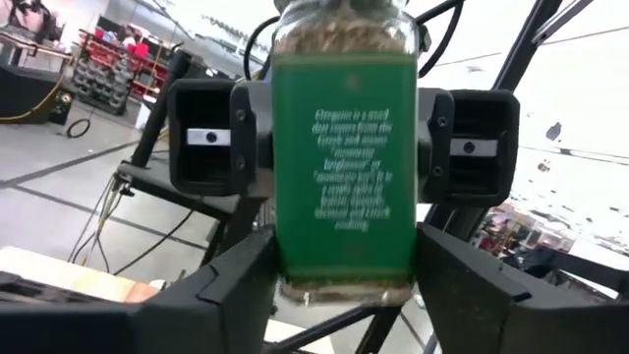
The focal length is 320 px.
Across and up/down, how far is the jar at (344, 147) from where the TCP is pointing?
Left by 0.2 cm and up by 3.2 cm.
